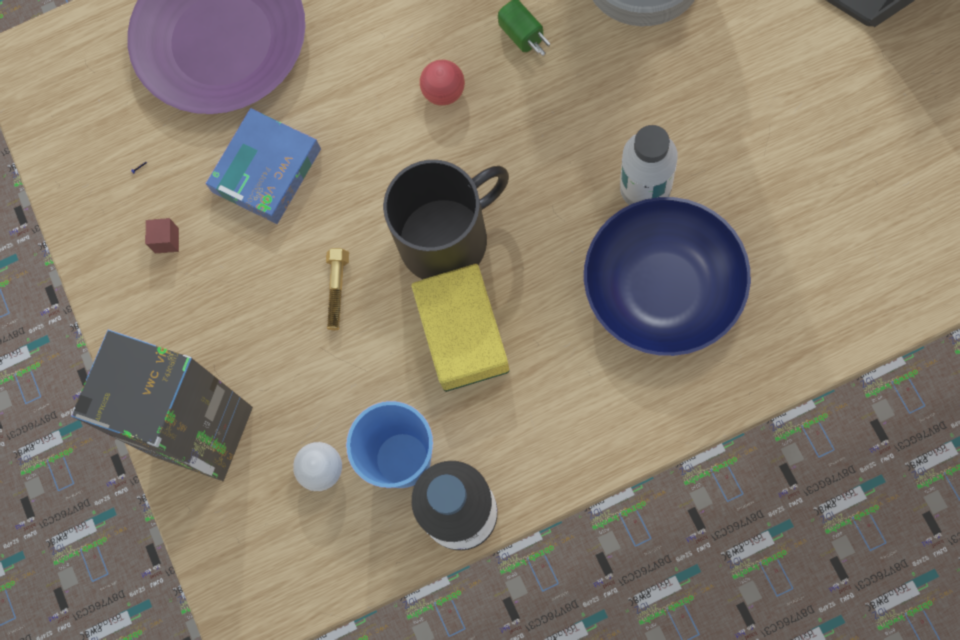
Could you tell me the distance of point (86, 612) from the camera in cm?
201.4

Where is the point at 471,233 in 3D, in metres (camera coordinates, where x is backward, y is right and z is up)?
(-1.117, -0.007, 0.075)

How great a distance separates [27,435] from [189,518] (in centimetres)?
104.6

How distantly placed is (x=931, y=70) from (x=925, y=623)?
3.302 feet

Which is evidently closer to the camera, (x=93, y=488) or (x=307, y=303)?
(x=307, y=303)

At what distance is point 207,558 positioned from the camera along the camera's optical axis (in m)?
1.151

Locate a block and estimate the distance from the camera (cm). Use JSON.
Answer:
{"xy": [162, 235], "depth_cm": 120.2}

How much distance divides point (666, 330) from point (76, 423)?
4.091 feet

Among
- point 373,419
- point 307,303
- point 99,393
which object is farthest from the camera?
point 307,303

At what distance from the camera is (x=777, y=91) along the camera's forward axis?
1.226m

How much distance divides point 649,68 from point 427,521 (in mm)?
494

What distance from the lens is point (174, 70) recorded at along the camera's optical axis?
1271 mm

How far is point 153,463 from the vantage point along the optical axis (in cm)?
117.7

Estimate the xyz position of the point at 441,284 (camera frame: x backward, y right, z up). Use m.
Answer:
(-1.160, -0.034, 0.032)

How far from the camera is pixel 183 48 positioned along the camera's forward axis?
1279 mm

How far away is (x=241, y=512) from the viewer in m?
1.159

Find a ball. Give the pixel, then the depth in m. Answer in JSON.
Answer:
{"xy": [317, 466], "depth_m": 1.122}

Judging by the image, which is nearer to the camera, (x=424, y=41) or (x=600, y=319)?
(x=600, y=319)

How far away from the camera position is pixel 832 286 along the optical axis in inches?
46.20
